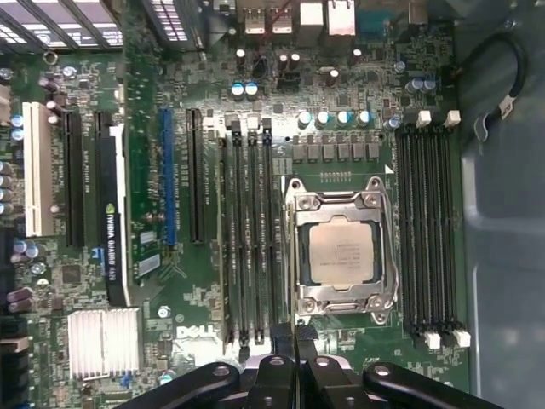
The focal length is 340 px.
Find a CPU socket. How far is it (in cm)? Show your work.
Pixel: (343, 270)
Edge pixels: (340, 192), (342, 312)
Size in the image = √((342 − 340)² + (312 − 192)²) = 120 px
Real size ≈ 8.2 cm
Distance from the camera = focal length × real size / size in the image = 340 × 8.2 / 120 = 23.2 cm
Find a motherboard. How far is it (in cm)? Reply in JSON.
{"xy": [201, 200], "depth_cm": 22.6}
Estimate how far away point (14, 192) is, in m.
0.22
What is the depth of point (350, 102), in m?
0.24
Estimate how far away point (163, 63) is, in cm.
23.1
